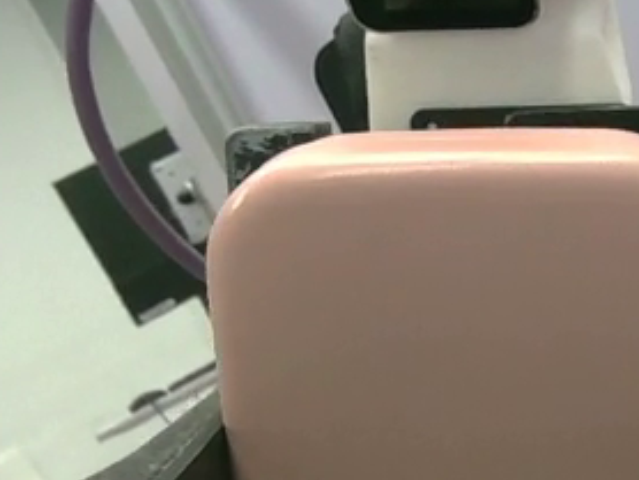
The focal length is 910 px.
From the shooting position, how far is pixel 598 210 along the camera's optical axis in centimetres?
10.4

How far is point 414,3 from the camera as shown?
0.201 meters

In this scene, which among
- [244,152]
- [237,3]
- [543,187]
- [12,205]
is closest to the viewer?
[543,187]

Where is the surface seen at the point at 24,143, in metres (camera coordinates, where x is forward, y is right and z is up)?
(2.789, -0.823, 0.270)

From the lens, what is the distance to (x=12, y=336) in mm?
2645

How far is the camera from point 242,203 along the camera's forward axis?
0.114 m

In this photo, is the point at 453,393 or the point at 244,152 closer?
the point at 453,393

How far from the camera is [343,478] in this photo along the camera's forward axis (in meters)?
0.119

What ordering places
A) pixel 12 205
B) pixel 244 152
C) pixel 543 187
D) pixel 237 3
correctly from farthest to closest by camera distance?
pixel 12 205, pixel 237 3, pixel 244 152, pixel 543 187

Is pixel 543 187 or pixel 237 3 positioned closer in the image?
pixel 543 187

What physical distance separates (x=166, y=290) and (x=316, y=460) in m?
1.201

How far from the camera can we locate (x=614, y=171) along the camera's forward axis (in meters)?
0.104

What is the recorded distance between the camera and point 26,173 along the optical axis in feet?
9.078

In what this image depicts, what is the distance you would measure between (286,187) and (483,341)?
31mm

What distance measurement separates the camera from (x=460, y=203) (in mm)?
107

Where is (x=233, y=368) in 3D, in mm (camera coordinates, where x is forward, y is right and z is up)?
(119, -11, -17)

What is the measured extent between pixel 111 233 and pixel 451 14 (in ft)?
3.665

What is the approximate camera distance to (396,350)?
0.113 meters

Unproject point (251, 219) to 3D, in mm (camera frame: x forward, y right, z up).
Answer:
(113, -8, 2)

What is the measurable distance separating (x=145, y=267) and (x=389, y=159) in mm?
1205

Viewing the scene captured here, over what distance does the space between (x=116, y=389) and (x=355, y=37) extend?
265.3 cm

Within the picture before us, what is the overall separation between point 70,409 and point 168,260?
155.9 centimetres
